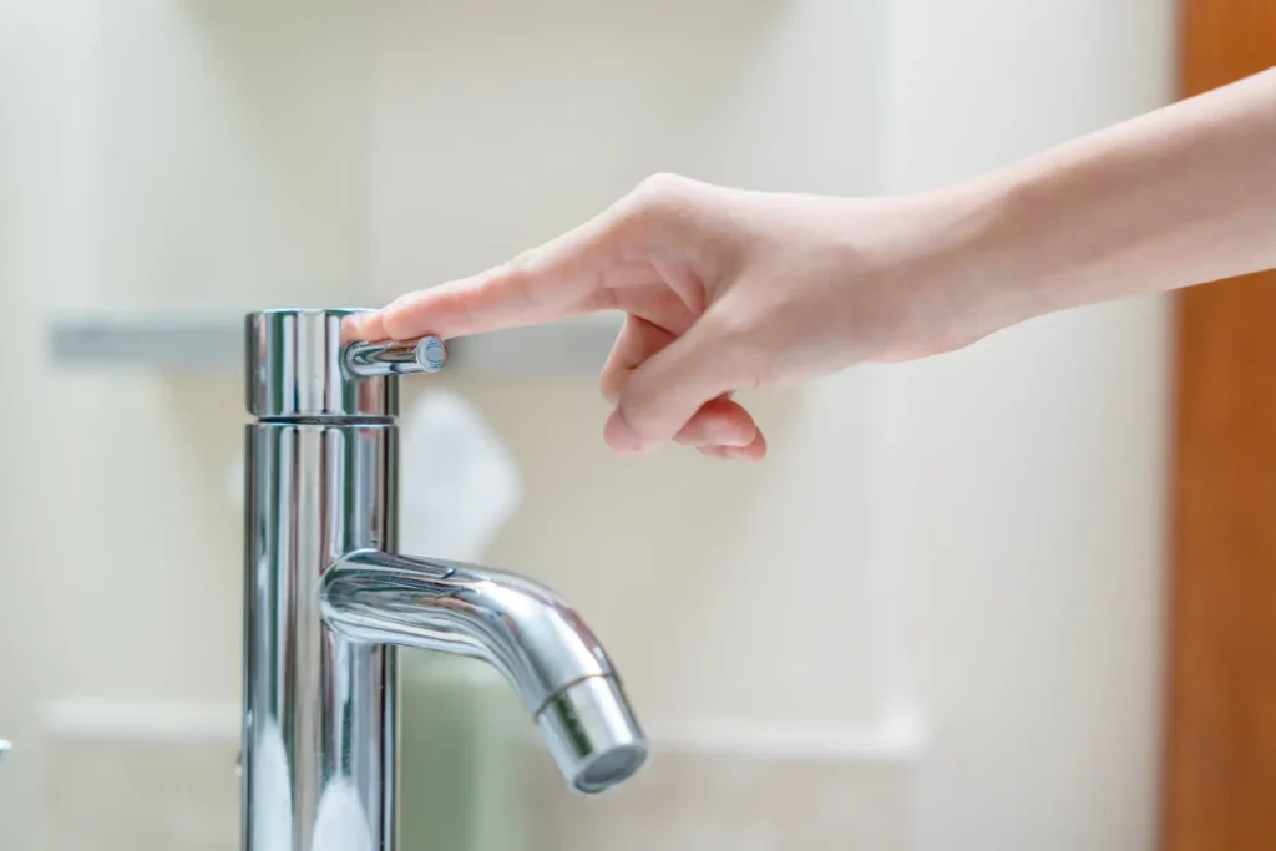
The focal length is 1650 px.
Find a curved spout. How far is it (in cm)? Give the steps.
Pixel: (502, 642)
Endpoints: (348, 555), (646, 741)
Size in the image = √((646 − 348)² + (741 − 555)²) = 351 px
Physical size ≈ 9.6 cm
Depth = focal length × physical size / size in the image = 1650 × 9.6 / 351 = 45.1 cm
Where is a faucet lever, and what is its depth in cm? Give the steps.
Pixel: (394, 358)
Endpoints: (344, 361), (446, 354)
Size in the image = √((446 − 344)² + (361 − 354)²) = 102 px
Physical size ≈ 3.0 cm
Depth = focal length × physical size / size in the image = 1650 × 3.0 / 102 = 48.5 cm
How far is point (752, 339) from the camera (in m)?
0.497
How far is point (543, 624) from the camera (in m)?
0.444
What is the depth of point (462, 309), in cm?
50.7
